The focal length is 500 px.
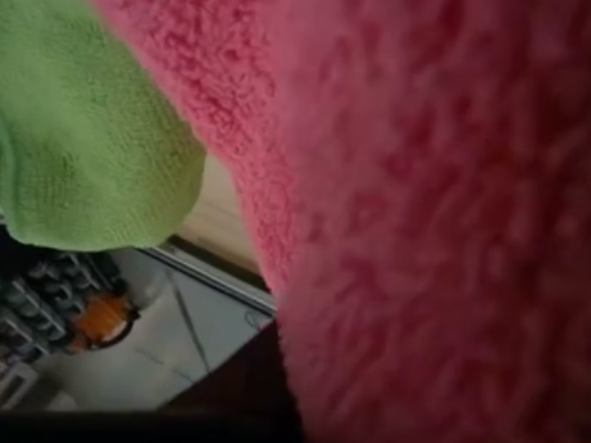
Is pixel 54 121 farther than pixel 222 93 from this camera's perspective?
Yes

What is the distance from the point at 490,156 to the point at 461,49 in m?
0.01

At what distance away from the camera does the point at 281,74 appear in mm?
75

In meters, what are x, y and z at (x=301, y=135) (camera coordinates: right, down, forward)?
(0.001, -0.012, 0.072)

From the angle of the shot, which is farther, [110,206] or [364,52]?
[110,206]

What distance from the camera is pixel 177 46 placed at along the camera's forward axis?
0.09 metres

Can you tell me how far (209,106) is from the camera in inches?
3.58

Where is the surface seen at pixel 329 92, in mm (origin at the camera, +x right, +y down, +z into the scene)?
(5, -18, 68)

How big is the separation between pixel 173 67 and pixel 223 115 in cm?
1.2

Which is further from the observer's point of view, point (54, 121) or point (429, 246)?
point (54, 121)

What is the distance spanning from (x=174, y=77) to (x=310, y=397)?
60 millimetres

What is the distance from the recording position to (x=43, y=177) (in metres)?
0.15

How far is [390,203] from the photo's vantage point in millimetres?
66

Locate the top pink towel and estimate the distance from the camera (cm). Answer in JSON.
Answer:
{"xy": [495, 214], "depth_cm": 6.0}

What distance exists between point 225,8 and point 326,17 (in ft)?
0.08

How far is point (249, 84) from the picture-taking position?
0.09 metres

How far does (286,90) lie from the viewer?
74mm

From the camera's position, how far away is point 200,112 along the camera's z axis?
92 mm
